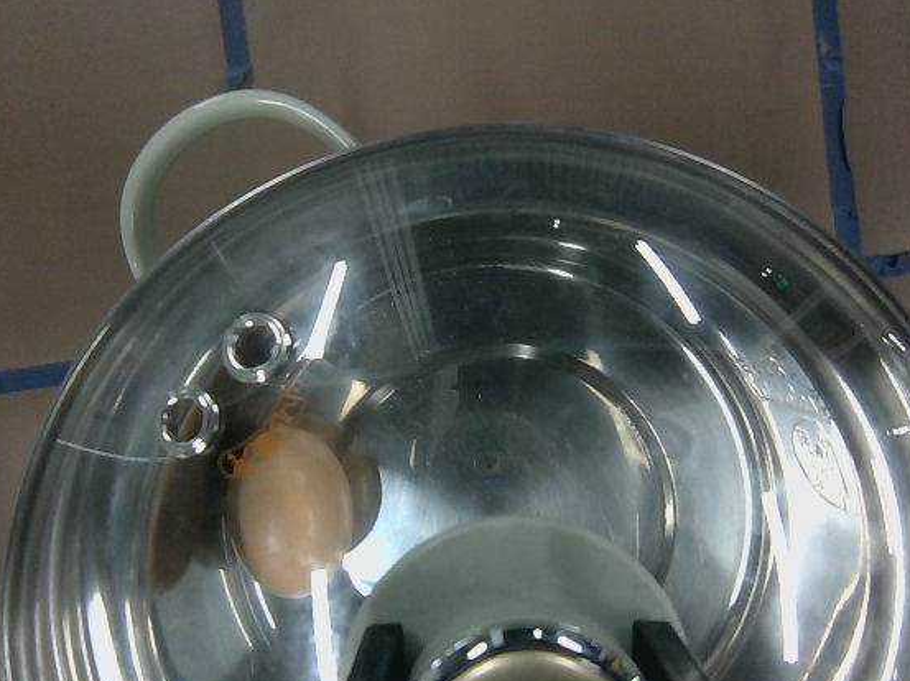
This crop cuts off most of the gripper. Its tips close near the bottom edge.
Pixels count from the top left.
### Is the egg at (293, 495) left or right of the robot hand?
left

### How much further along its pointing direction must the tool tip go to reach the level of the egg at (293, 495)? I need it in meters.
0.095 meters

